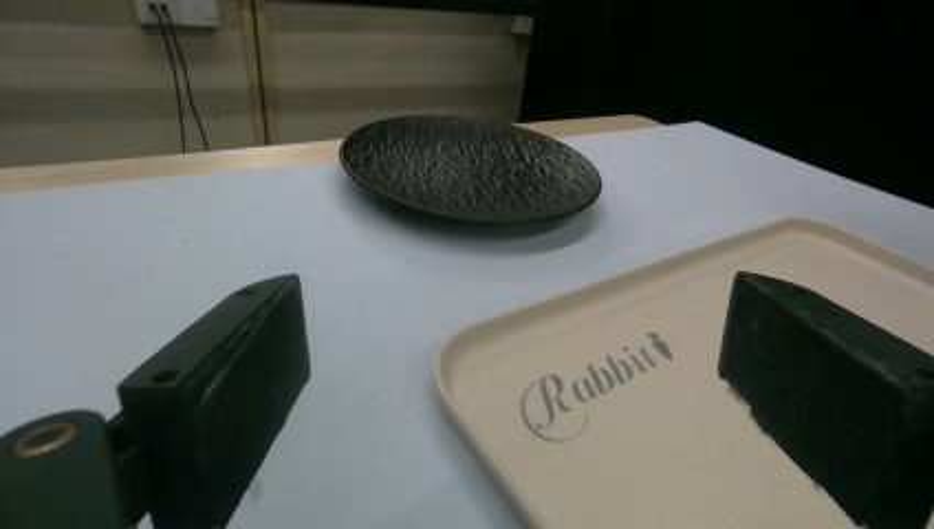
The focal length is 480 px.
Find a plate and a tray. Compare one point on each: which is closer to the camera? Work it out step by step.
Plate: pixel (468, 170), depth ≈ 40.2 cm
Tray: pixel (637, 452), depth ≈ 19.1 cm
Comparison: 19.1 < 40.2
Answer: tray
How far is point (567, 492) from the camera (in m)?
0.17
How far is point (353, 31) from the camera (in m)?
1.40
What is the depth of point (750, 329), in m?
0.09
